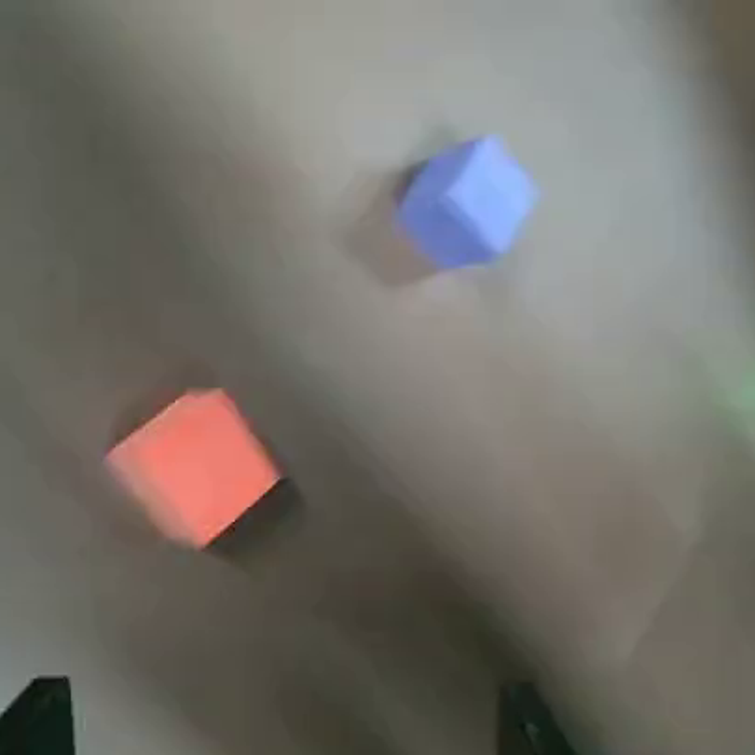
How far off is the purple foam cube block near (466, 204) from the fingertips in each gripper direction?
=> right: 93 mm, then up: 174 mm, then forward: 340 mm
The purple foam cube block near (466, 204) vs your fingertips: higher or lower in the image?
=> higher
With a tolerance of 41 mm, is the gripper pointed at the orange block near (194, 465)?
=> no
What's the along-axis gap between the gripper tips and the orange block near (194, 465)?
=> 231 mm
